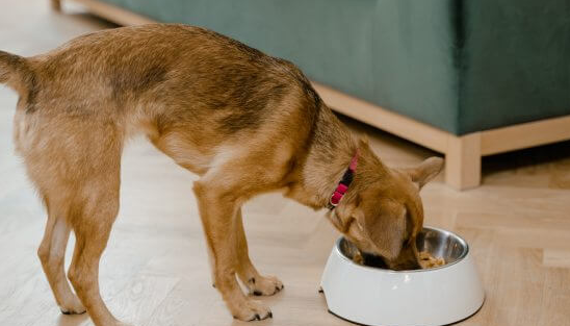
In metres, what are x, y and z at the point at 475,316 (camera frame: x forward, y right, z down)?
(2.41, 0.46, 0.37)

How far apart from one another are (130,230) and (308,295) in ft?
2.30

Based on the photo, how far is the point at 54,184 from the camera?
7.37 feet

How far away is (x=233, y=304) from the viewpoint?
2.43 m

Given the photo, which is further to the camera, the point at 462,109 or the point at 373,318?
the point at 462,109

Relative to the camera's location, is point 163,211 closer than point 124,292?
No

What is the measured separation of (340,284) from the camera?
242 centimetres

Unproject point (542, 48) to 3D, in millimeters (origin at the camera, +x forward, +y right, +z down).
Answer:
(3168, 812, -361)

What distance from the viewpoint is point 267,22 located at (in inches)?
153

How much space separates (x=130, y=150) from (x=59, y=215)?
144cm

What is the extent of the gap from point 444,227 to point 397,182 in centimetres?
63

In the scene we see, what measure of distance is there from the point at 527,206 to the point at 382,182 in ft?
2.88

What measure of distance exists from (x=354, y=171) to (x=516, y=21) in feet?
3.26

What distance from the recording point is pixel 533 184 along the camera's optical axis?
325cm

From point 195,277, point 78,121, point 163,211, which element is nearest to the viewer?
point 78,121

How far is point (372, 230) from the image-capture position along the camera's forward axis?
2.22 m

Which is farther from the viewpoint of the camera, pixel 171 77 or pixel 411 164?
pixel 411 164

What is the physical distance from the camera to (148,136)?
2420 millimetres

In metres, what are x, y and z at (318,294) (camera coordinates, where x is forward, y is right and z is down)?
(2.58, 0.09, 0.34)

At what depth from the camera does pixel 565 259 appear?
269 centimetres

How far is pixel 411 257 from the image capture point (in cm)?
237

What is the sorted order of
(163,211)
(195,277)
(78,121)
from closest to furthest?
1. (78,121)
2. (195,277)
3. (163,211)

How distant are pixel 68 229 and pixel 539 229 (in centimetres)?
134
